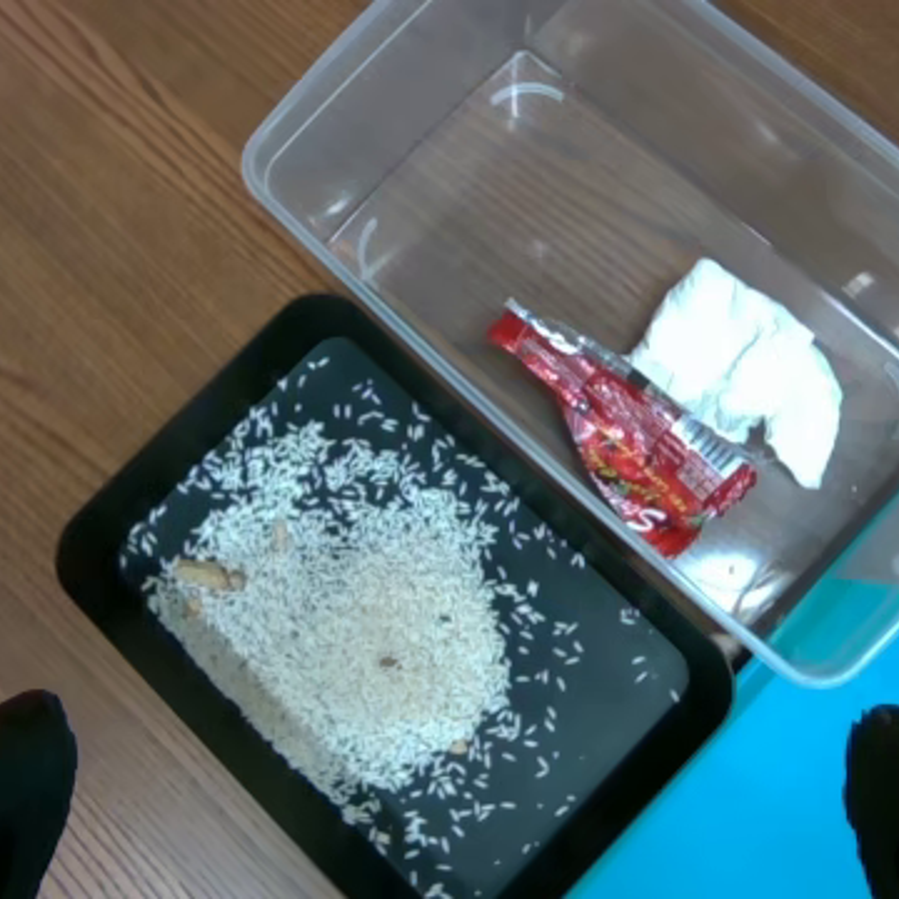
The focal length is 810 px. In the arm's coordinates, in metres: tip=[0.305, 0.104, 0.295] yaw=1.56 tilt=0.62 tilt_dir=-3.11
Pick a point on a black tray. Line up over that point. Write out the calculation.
Black tray: at (638, 757)
Where the gripper would land: (480, 627)
Offset right in the picture: about 0.075 m
Offset up in the picture: about -0.059 m
Picture right, in the arm's axes = (cos(yaw), sin(yaw)) = (cos(1.56), sin(1.56)) = (0.011, 1.000)
Picture up, in the arm's axes = (-sin(yaw), cos(yaw)) = (-1.000, 0.011)
Move = offset right * picture right + offset up * picture up = 0.075 * (0.011, 1.000) + (-0.059) * (-1.000, 0.011) = (0.060, 0.074) m
New position = tip + move = (0.305, 0.104) + (0.060, 0.074) = (0.365, 0.178) m
Length of the move = sqrt(0.060^2 + 0.074^2) = 0.095 m
Lined up to begin with (within 0.02 m)? 0.095 >= 0.02, so no
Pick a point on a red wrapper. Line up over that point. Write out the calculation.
Red wrapper: at (670, 473)
Where the gripper would land: (480, 627)
Offset right in the picture: about 0.084 m
Offset up in the picture: about 0.070 m
Picture right, in the arm's axes = (cos(yaw), sin(yaw)) = (cos(1.56), sin(1.56)) = (0.011, 1.000)
Picture up, in the arm's axes = (-sin(yaw), cos(yaw)) = (-1.000, 0.011)
Move = offset right * picture right + offset up * picture up = 0.084 * (0.011, 1.000) + 0.070 * (-1.000, 0.011) = (-0.069, 0.085) m
New position = tip + move = (0.305, 0.104) + (-0.069, 0.085) = (0.236, 0.189) m
Length of the move = sqrt((-0.069)^2 + 0.085^2) = 0.109 m
Lined up to begin with (within 0.02 m)? 0.109 >= 0.02, so no
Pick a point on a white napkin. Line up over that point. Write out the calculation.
White napkin: at (725, 353)
Where the gripper would land: (480, 627)
Offset right in the picture: about 0.112 m
Offset up in the picture: about 0.126 m
Picture right, in the arm's axes = (cos(yaw), sin(yaw)) = (cos(1.56), sin(1.56)) = (0.011, 1.000)
Picture up, in the arm's axes = (-sin(yaw), cos(yaw)) = (-1.000, 0.011)
Move = offset right * picture right + offset up * picture up = 0.112 * (0.011, 1.000) + 0.126 * (-1.000, 0.011) = (-0.125, 0.113) m
New position = tip + move = (0.305, 0.104) + (-0.125, 0.113) = (0.180, 0.217) m
Length of the move = sqrt((-0.125)^2 + 0.113^2) = 0.169 m
Lined up to begin with (within 0.02 m)? 0.169 >= 0.02, so no
